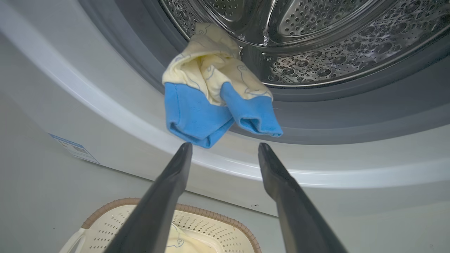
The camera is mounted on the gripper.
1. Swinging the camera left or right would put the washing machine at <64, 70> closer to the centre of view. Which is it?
left
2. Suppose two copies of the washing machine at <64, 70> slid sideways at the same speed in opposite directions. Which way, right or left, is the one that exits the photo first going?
left
